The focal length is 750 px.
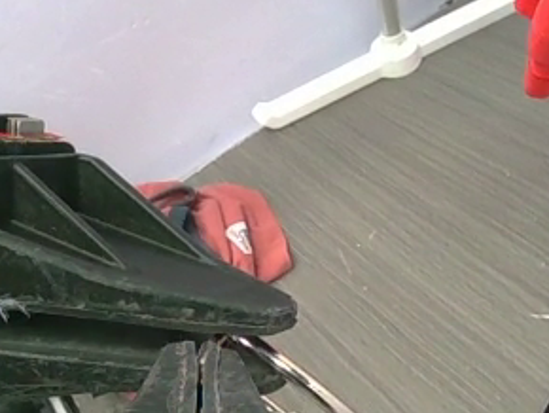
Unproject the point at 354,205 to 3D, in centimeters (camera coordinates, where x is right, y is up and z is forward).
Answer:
(8.1, -0.1, 78.1)

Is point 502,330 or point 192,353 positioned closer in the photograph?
point 192,353

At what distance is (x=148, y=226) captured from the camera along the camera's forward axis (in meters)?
0.190

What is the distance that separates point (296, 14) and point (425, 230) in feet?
1.169

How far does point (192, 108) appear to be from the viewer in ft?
3.044

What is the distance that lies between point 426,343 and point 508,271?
10.0cm

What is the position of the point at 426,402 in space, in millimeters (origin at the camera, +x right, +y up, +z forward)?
(122, -158, 598)

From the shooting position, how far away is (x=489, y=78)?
2.837 ft

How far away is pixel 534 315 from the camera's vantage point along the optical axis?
0.629m

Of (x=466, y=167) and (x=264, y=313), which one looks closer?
(x=264, y=313)

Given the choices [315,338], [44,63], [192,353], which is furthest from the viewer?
[44,63]

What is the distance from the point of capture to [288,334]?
68.4 cm

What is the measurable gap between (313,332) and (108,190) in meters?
0.503

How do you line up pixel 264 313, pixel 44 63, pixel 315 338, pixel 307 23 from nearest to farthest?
pixel 264 313 → pixel 315 338 → pixel 44 63 → pixel 307 23

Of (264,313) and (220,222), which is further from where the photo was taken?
(220,222)

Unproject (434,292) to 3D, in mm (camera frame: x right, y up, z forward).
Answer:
(142, -78, 674)

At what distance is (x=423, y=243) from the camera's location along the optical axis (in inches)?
28.28

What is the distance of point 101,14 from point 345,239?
0.358 m

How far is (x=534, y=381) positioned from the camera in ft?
1.922

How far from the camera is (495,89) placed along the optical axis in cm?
84.8

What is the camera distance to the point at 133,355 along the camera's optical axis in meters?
0.156

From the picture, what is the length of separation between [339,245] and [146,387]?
0.637 metres

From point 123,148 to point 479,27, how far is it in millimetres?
451
